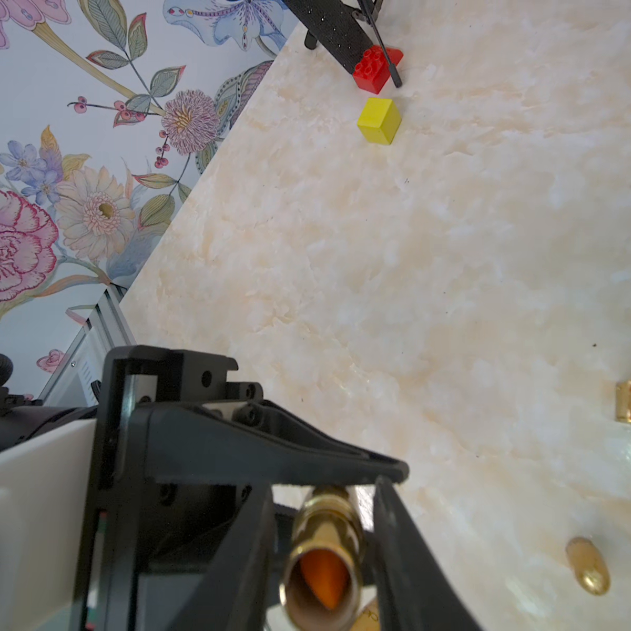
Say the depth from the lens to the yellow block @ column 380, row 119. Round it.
14 inches

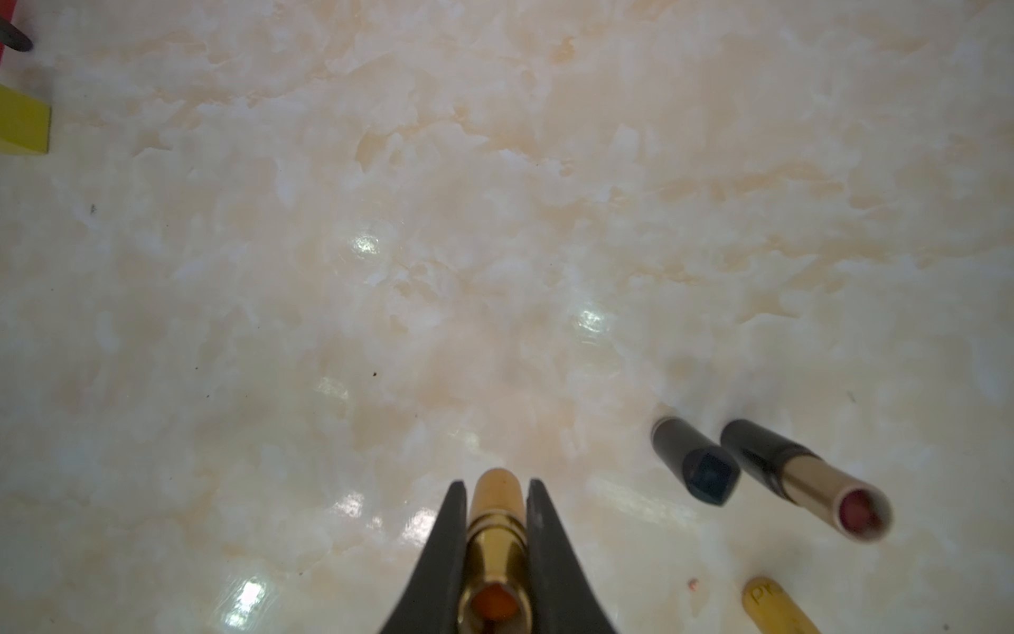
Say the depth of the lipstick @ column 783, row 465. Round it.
5 inches

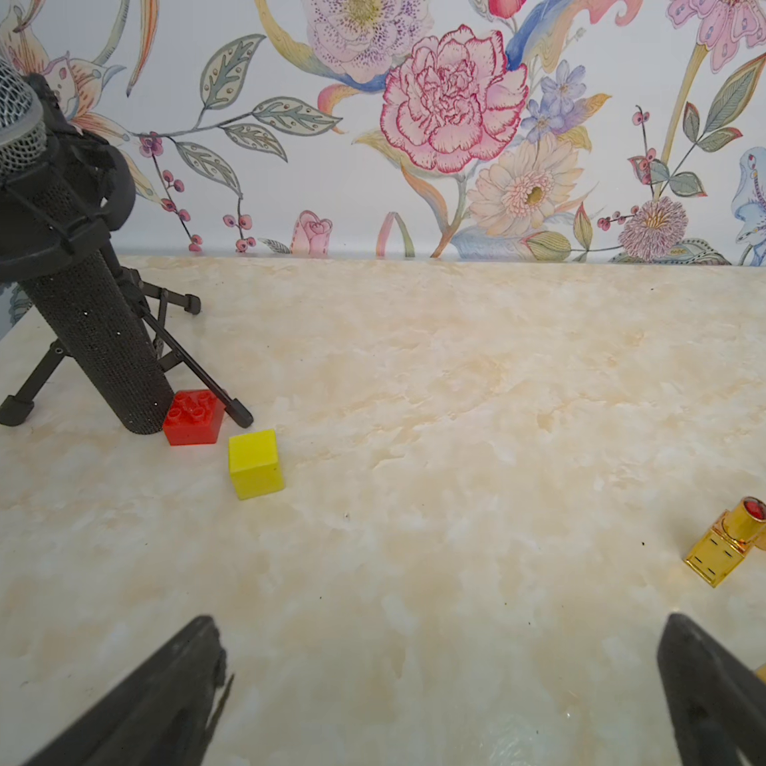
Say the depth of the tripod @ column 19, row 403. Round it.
13 inches

